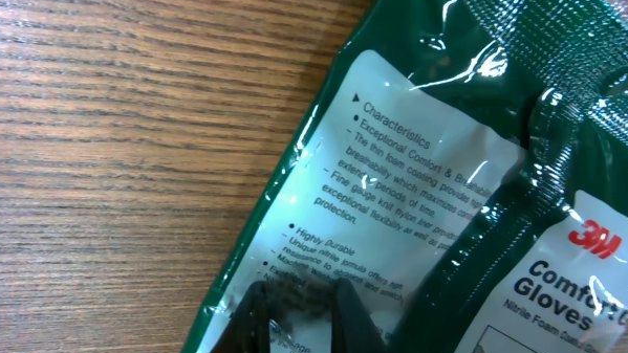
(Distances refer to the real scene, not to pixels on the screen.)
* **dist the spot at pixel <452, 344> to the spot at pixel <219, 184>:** 9.1 cm.
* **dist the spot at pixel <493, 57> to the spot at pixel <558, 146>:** 3.3 cm.
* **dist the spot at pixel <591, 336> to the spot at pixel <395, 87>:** 11.4 cm.
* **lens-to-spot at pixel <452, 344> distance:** 11.1 cm.
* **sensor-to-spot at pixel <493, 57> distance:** 9.0 cm.
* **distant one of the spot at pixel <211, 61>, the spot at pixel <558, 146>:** The spot at pixel <558, 146>.
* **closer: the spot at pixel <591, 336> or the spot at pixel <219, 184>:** The spot at pixel <219, 184>.
